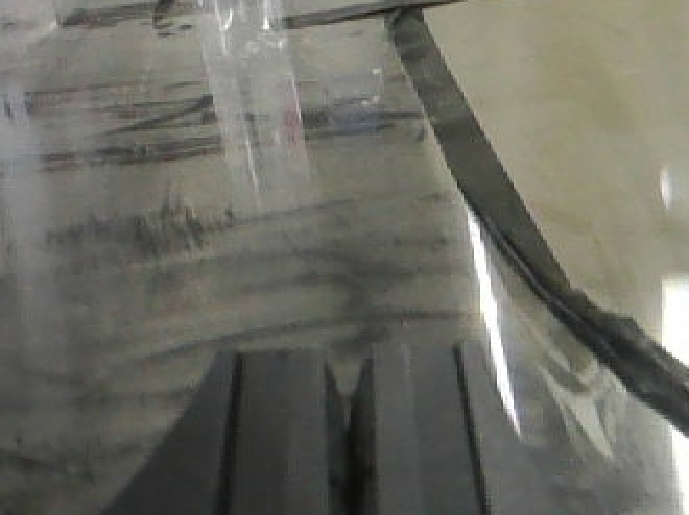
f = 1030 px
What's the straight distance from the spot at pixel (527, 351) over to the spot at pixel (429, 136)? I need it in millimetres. Estimated: 121 millimetres.
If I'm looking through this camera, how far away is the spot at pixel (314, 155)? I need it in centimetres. The depth is 34.4 centimetres.
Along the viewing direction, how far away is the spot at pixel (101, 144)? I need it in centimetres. Estimated at 37.1 centimetres.
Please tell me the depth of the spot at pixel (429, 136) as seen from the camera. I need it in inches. It's 13.7 inches away.
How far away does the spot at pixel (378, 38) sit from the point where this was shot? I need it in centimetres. I'd estimate 42.9 centimetres.
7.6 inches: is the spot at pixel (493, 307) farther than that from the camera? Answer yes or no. Yes.
